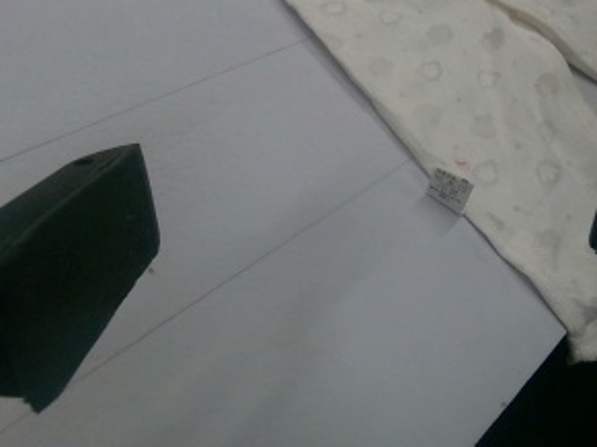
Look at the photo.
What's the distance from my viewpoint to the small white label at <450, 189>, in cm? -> 20.6 cm
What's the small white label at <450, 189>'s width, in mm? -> 19 mm
